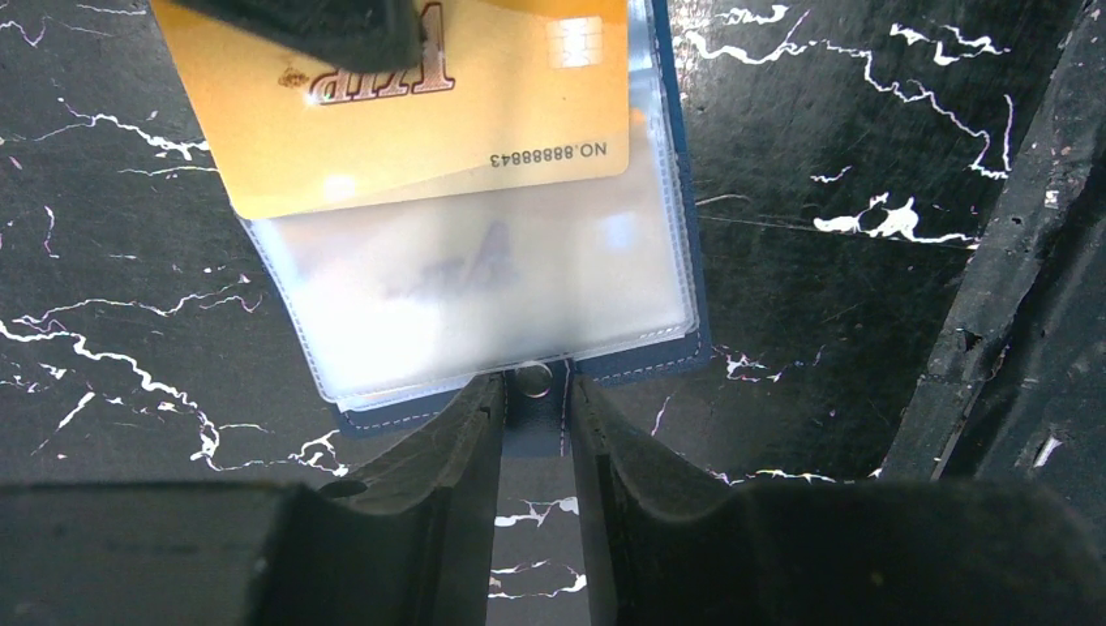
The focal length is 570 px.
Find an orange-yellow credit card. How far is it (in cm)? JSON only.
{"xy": [505, 116], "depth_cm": 11.2}
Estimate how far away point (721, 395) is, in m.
0.16
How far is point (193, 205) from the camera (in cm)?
13.5
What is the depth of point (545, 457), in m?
0.17
